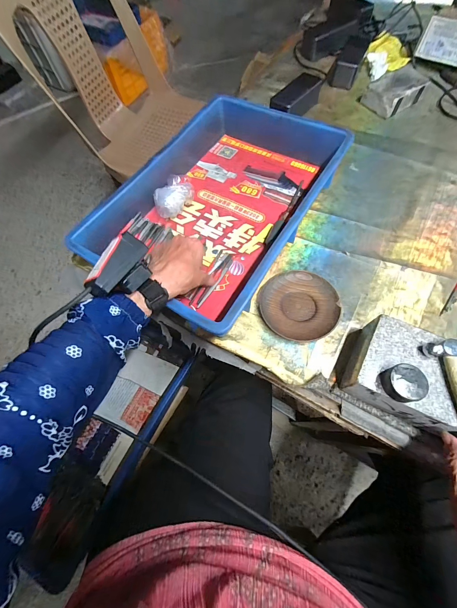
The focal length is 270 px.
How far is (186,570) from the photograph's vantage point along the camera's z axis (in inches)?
8.99

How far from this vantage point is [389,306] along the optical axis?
1.307 feet

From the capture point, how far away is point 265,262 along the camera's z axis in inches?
13.91

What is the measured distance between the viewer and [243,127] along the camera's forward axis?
21.84 inches

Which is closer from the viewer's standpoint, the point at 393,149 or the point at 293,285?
the point at 293,285

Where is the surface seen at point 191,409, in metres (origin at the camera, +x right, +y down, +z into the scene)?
(-0.063, 0.178, 0.448)

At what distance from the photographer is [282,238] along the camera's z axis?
1.220 ft

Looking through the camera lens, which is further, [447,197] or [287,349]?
[447,197]

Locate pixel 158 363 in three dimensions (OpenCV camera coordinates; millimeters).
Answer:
(-160, 137, 608)

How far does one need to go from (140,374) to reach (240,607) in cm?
46.2

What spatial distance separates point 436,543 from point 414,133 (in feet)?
2.322

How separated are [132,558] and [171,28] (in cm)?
293.7

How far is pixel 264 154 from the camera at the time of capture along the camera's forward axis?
0.559 metres

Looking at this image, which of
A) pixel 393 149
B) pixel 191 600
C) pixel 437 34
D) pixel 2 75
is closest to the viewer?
pixel 191 600

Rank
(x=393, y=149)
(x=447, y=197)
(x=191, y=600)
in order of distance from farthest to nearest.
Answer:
(x=393, y=149)
(x=447, y=197)
(x=191, y=600)

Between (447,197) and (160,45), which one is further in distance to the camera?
(160,45)

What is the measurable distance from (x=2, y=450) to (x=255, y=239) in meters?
0.406

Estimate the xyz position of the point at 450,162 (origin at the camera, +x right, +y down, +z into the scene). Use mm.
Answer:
(433, -277, 519)

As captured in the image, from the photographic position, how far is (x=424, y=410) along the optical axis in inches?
11.30

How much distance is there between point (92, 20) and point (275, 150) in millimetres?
1632

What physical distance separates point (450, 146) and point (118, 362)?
721 millimetres

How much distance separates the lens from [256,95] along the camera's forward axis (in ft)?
2.160

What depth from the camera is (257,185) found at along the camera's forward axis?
1.694 ft
